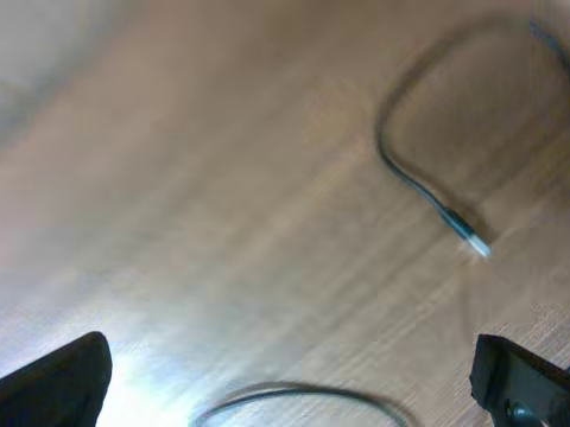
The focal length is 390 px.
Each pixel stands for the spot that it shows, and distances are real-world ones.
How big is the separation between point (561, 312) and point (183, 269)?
0.213m

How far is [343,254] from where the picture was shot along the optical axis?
0.730ft

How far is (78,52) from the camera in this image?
11.03 inches

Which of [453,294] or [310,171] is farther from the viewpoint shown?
[310,171]

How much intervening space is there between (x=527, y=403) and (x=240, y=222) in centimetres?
18.3

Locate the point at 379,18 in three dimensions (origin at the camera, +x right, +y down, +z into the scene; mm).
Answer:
(59, -121, 235)

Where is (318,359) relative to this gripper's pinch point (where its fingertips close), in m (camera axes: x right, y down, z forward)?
(0.016, 0.049, 0.123)

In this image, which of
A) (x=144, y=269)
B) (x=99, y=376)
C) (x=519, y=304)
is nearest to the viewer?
(x=99, y=376)

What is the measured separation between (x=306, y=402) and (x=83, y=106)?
9.66 inches

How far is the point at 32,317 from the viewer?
0.262 meters

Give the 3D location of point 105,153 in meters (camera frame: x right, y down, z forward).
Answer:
(-0.122, -0.041, 0.265)

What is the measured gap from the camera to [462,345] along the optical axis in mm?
203

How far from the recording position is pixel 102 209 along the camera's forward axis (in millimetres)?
260

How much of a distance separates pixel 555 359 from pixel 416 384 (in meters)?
0.072

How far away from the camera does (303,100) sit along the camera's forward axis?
0.786ft

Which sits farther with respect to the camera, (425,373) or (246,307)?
(246,307)

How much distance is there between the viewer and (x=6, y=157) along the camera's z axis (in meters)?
0.282

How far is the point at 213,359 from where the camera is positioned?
0.232 m

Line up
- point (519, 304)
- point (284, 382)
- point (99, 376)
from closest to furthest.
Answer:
point (99, 376) < point (519, 304) < point (284, 382)

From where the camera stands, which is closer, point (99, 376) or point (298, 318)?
point (99, 376)

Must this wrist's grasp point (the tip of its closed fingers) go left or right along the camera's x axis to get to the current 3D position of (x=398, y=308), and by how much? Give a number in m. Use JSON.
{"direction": "right", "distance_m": 0.060}

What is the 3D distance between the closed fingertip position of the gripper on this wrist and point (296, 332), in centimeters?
13.3

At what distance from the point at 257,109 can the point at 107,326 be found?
16.9 centimetres

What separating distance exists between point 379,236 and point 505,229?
68 mm

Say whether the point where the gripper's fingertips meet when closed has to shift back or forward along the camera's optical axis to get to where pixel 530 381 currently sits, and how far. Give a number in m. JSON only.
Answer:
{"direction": "back", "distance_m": 0.021}

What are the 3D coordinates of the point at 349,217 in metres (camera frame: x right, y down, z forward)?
(0.038, 0.002, 0.224)

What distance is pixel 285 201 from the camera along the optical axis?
23.4 cm
